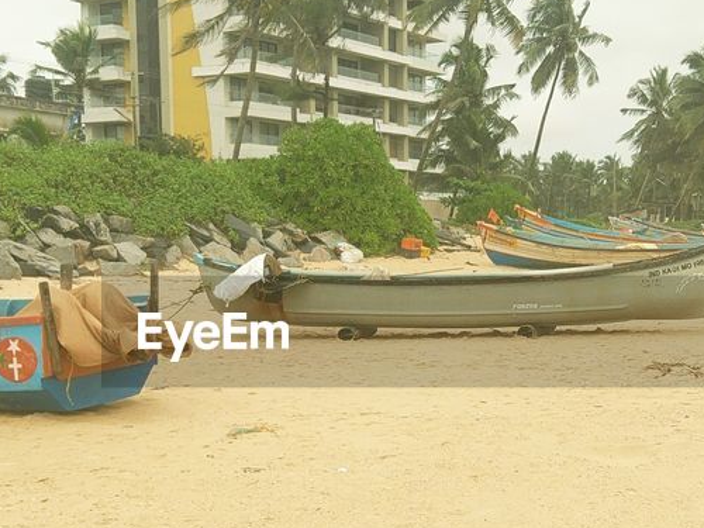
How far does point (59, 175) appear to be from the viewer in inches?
941

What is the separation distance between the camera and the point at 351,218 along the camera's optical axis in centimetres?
2776

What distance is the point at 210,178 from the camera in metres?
26.8

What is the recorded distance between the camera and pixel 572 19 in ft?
143

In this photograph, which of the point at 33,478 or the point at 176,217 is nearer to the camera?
the point at 33,478

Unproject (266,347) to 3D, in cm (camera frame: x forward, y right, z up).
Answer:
(1342, -114, -112)

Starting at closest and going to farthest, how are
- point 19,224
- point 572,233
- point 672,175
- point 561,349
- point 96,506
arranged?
1. point 96,506
2. point 561,349
3. point 19,224
4. point 572,233
5. point 672,175

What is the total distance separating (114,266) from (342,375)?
11916mm

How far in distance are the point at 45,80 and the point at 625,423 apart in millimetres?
54961

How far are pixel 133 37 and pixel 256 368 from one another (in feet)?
144

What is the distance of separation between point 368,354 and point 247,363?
5.29ft

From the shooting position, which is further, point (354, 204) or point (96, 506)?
point (354, 204)

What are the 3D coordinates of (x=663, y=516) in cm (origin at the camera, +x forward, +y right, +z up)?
(519, 165, -134)

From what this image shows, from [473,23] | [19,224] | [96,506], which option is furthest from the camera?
[473,23]

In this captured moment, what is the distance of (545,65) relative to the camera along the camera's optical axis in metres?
44.0

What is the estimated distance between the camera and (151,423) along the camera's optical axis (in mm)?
7907

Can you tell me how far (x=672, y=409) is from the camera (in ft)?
26.7

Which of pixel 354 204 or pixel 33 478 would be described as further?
pixel 354 204

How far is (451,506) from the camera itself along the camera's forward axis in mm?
5486

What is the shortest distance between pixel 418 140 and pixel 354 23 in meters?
19.9

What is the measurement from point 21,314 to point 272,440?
7.30 ft

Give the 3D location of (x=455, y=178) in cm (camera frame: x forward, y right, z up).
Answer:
(4339, 448, 367)

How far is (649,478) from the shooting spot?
5.96m
